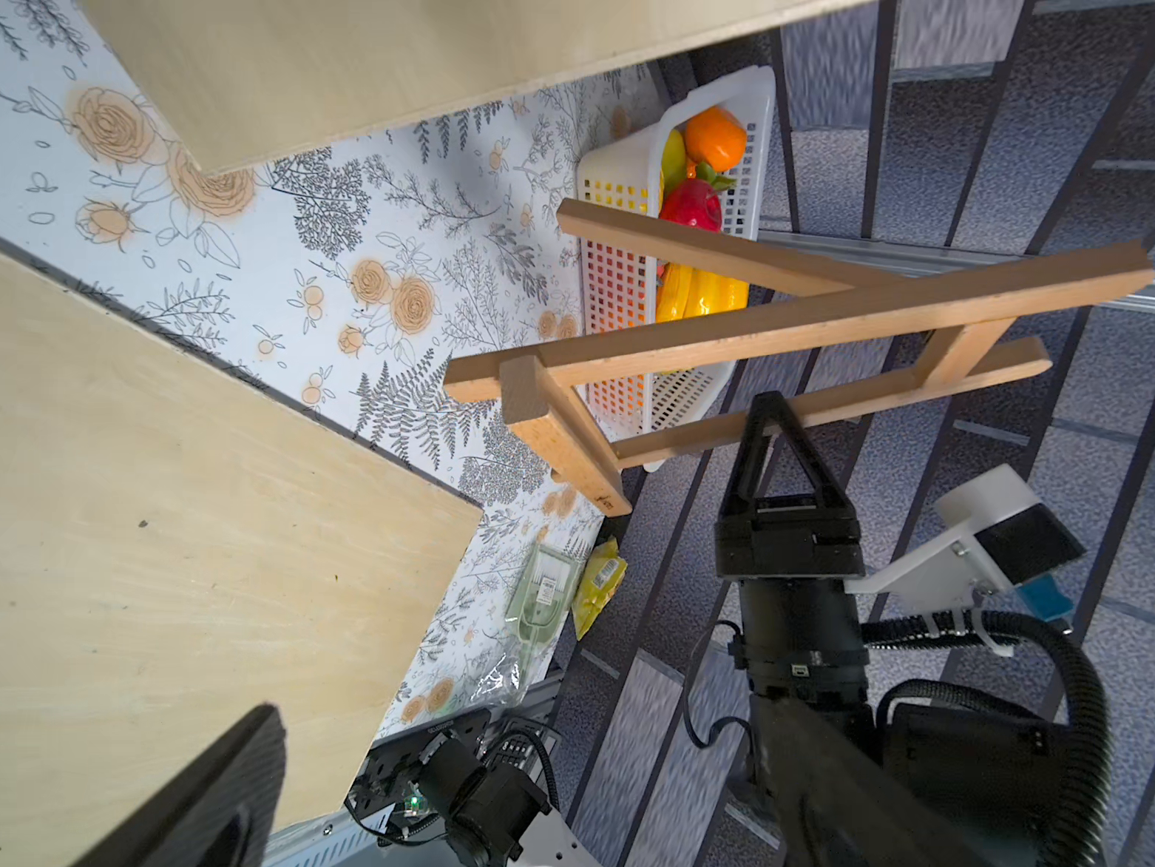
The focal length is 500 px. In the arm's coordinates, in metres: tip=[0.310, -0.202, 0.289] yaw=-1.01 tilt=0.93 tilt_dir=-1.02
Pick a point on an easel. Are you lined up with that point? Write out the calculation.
Easel: at (764, 322)
Going straight down, the gripper lands at: (78, 395)
Error right in the picture ~ 0.157 m
Error up in the picture ~ 0.039 m
Picture right, in the arm's axes = (cos(yaw), sin(yaw)) = (cos(-1.01), sin(-1.01)) = (0.532, -0.847)
Picture up, in the arm's axes = (-sin(yaw), cos(yaw)) = (0.847, 0.532)
Move = error right * picture right + error up * picture up = 0.157 * (0.532, -0.847) + 0.039 * (0.847, 0.532) = (0.117, -0.112) m
New position = tip + move = (0.310, -0.202) + (0.117, -0.112) = (0.427, -0.314) m
Distance to move = sqrt(0.117**2 + (-0.112)**2) = 0.162 m
Lined up (within 0.02 m)? 0.162 >= 0.02, so no
